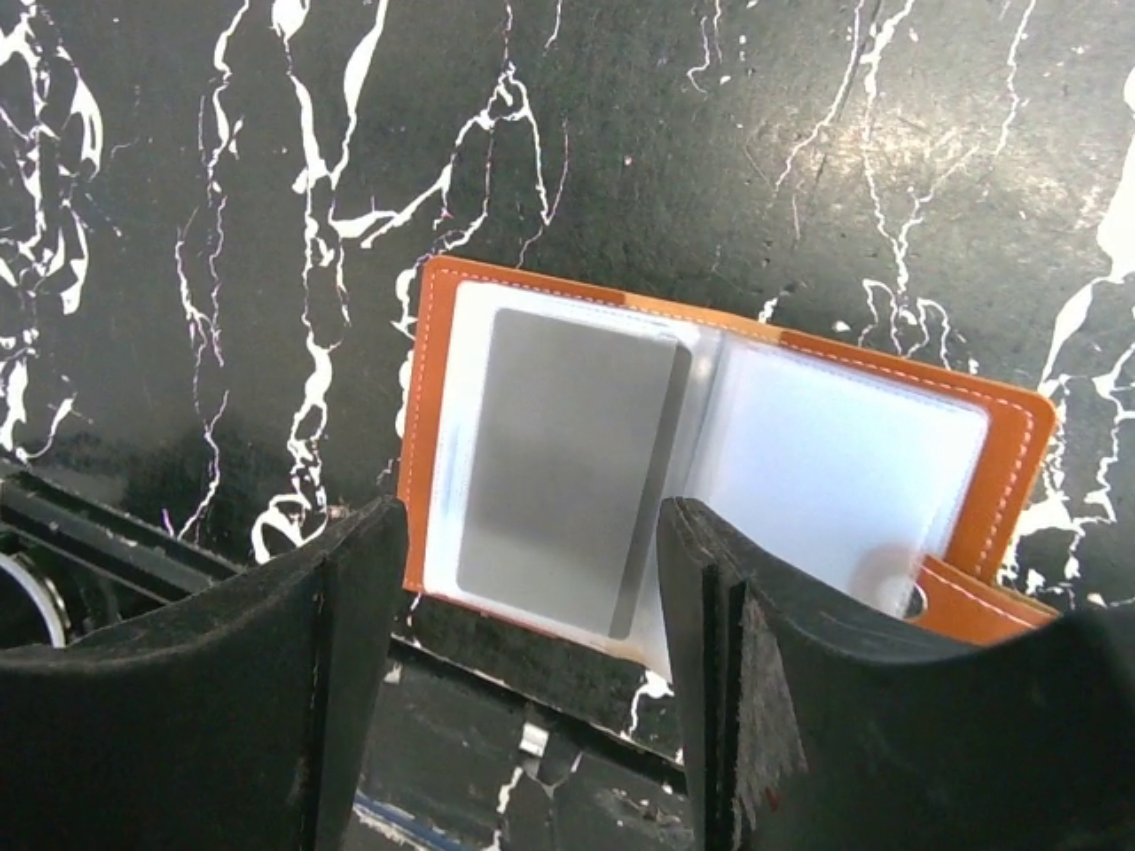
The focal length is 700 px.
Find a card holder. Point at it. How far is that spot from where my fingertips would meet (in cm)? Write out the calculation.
Where the fingertips would meet: pixel (530, 510), depth ≈ 14.9 cm
Card holder: pixel (573, 403), depth ≈ 18.8 cm
Forward = object depth − fingertip depth = 18.8 − 14.9 = 3.9 cm
Right of the fingertips ≈ 0.9 cm
Down from the fingertips ≈ -2.5 cm
Straight-line distance = √(forward² + right² + down²) = √(3.9² + 0.9² + (-2.5)²) = 4.7 cm
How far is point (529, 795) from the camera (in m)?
0.235
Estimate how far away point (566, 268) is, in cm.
18.9
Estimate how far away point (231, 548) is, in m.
0.248
